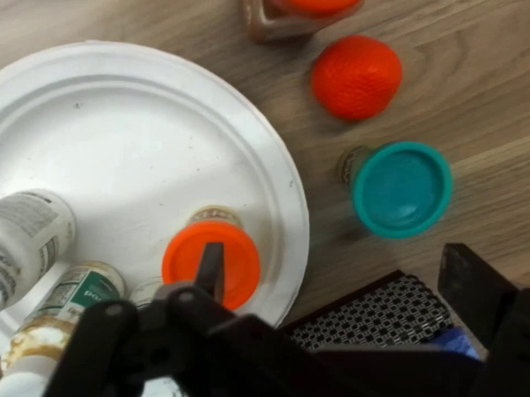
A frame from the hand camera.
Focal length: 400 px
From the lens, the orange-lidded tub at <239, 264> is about 20.9 cm away.
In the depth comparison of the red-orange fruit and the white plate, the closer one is the red-orange fruit.
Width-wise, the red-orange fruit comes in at 4.4 cm.
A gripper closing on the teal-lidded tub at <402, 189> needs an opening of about 5.1 cm.
